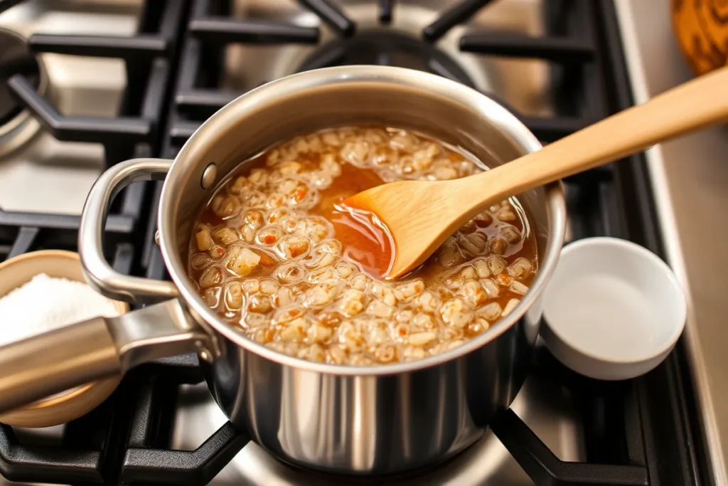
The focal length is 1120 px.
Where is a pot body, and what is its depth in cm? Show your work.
Pixel: (362, 395)
Endpoints: (336, 69), (383, 472)
Size in the image = √((383 − 336)² + (472 − 69)²) = 406 px
True size ≈ 17.7 cm
Distance = focal length × true size / size in the image = 1120 × 17.7 / 406 = 48.8 cm
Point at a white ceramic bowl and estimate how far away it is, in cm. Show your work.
Pixel: (612, 309)
Endpoints: (558, 261), (665, 357)
Size in the image = √((665 − 558)² + (357 − 261)²) = 144 px
True size ≈ 7.3 cm
Distance = focal length × true size / size in the image = 1120 × 7.3 / 144 = 56.8 cm
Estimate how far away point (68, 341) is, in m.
0.449
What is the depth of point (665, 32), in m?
0.679
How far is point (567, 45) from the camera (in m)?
0.640
